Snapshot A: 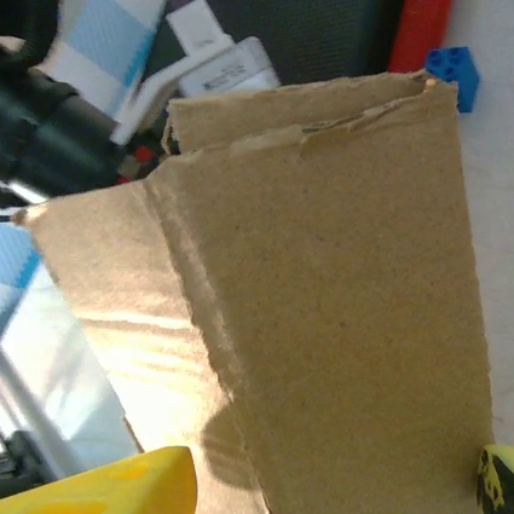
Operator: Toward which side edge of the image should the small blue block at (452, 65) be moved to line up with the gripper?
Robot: left
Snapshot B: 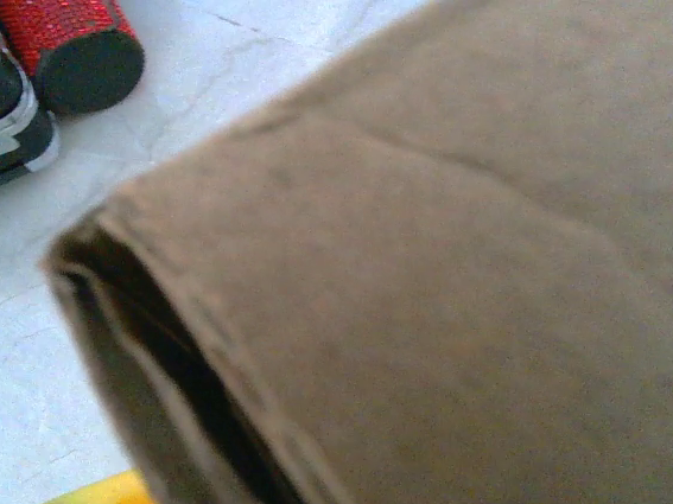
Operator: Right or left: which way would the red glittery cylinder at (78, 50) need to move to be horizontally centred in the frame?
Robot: right
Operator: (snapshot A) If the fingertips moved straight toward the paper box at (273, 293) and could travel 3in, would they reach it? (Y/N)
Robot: Y
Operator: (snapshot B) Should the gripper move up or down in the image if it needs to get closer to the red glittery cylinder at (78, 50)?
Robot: up
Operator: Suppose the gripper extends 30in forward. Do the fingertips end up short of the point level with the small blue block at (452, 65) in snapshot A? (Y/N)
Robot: N
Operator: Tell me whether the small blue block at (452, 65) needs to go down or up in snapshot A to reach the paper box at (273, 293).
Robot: down
